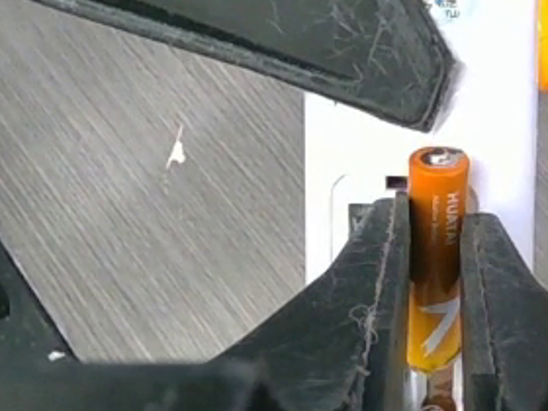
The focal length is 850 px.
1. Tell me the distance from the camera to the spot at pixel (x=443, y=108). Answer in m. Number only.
0.148
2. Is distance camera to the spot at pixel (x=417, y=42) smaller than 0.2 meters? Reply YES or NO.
YES
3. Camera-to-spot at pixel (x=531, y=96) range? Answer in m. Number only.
0.151
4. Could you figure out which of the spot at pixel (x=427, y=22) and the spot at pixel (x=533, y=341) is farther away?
spot at pixel (x=427, y=22)
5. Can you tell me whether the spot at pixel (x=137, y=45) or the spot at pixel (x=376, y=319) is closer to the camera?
spot at pixel (x=376, y=319)
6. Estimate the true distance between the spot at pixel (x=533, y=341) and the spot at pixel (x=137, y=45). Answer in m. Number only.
0.417
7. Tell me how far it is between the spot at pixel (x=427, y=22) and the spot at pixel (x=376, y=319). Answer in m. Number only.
0.064
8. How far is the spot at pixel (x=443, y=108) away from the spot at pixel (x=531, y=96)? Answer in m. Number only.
0.018
